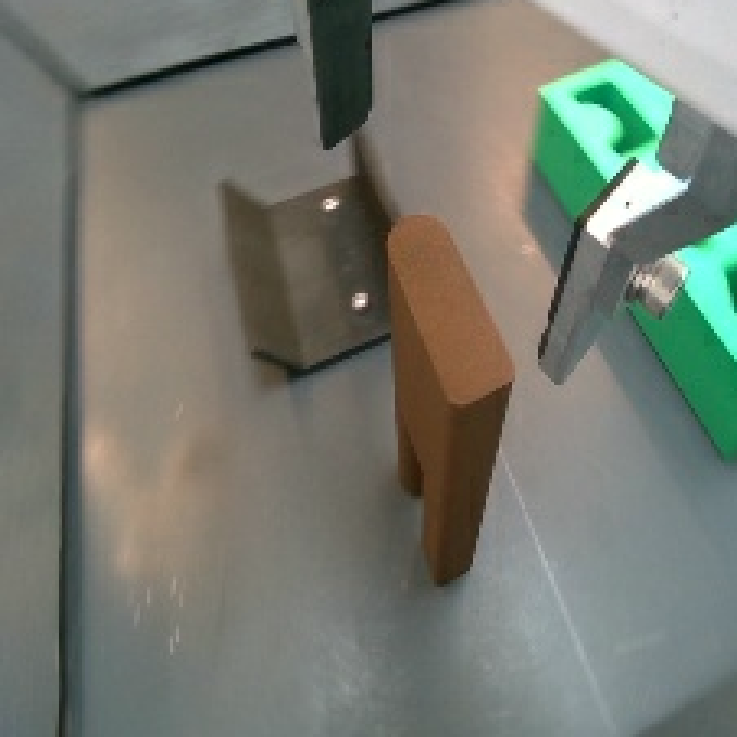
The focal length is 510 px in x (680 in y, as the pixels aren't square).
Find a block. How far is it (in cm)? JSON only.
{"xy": [454, 370], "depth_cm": 16.1}
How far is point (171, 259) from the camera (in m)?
0.382
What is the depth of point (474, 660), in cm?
26.0
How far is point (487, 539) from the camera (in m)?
0.287
